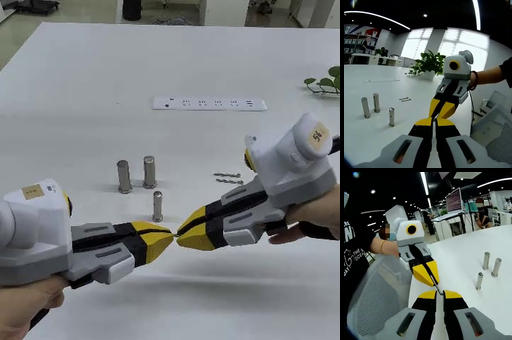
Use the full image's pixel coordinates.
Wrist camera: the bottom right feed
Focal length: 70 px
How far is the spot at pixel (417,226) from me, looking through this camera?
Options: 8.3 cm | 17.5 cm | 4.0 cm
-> 17.5 cm
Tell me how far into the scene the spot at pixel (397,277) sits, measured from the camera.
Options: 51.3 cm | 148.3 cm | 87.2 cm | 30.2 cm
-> 30.2 cm
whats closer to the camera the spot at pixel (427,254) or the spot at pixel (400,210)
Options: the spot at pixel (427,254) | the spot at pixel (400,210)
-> the spot at pixel (427,254)
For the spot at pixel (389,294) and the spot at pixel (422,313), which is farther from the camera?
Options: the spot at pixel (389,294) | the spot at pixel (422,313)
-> the spot at pixel (389,294)
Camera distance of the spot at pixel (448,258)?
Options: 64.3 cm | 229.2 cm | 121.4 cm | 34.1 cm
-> 34.1 cm
